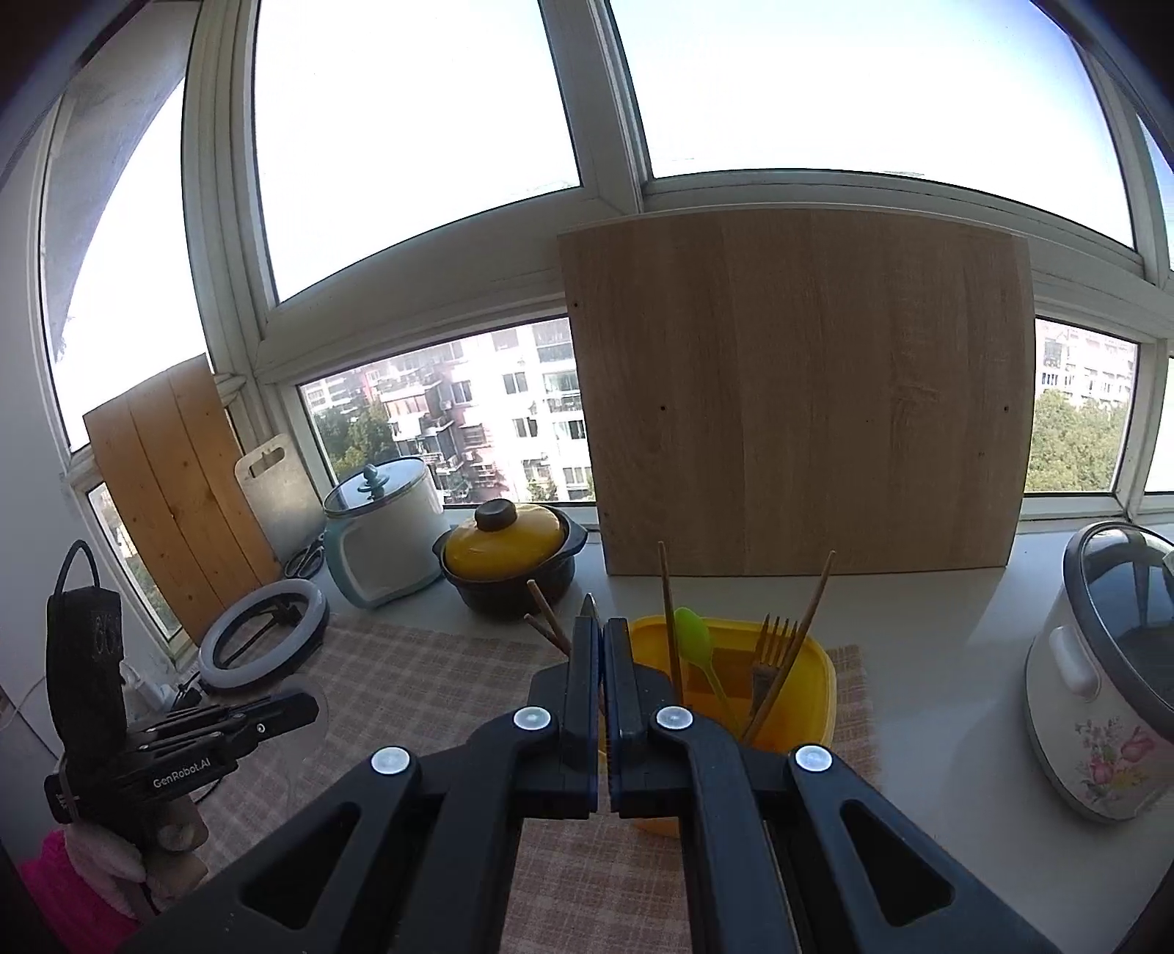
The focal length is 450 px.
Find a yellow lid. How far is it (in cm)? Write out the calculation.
Pixel: (507, 538)
Opposite edges: (445, 556), (558, 521)
Size in the image = √((558 − 445)² + (556 − 521)²) = 118 px
Actual size ≈ 14.3 cm
Depth = focal length × actual size ÷ size in the image = 450 × 14.3 ÷ 118 = 54.5 cm
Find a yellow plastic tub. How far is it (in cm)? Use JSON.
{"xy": [800, 717], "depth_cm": 23.6}
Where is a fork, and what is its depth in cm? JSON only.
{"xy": [772, 641], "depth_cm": 25.9}
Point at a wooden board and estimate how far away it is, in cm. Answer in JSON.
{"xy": [797, 382], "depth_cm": 41.5}
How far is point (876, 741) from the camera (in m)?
0.29
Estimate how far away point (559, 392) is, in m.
0.63
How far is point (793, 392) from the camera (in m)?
0.42
